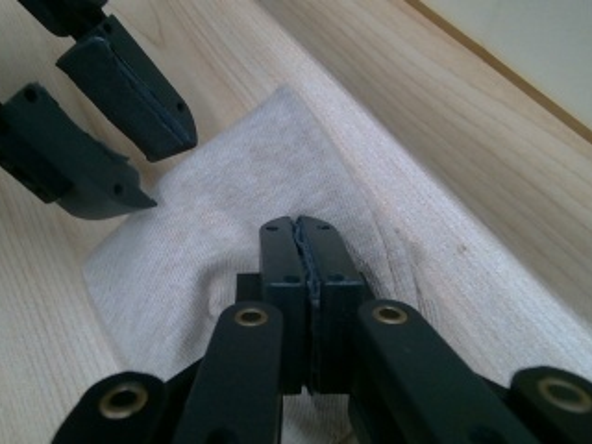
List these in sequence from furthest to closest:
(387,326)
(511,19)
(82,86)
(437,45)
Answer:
(437,45), (511,19), (82,86), (387,326)

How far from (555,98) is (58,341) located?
6.84 inches

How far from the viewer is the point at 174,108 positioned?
0.114 meters

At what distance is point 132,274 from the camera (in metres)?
0.110

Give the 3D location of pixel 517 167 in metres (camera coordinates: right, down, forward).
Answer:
(0.069, -0.017, 0.132)

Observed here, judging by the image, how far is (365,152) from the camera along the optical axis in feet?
0.452

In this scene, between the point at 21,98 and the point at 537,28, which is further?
the point at 537,28

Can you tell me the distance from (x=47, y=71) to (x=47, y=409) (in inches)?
5.39

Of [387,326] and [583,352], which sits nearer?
[387,326]

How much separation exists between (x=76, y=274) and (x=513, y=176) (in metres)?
0.144

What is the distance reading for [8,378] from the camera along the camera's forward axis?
0.383 ft

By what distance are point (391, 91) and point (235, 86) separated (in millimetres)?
58

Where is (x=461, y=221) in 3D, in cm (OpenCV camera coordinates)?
(5.0, 0.0, 12.6)

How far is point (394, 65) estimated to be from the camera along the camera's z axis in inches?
5.92

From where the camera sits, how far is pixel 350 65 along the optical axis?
0.152 m

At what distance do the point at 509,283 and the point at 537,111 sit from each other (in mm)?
60

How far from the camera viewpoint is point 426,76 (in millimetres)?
147

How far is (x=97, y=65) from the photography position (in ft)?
0.331

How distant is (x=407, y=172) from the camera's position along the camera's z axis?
0.134 meters

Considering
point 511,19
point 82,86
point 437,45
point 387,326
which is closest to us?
point 387,326

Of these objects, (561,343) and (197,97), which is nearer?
(561,343)

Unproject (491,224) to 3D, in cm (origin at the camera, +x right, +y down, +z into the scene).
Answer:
(5.8, 0.1, 12.5)
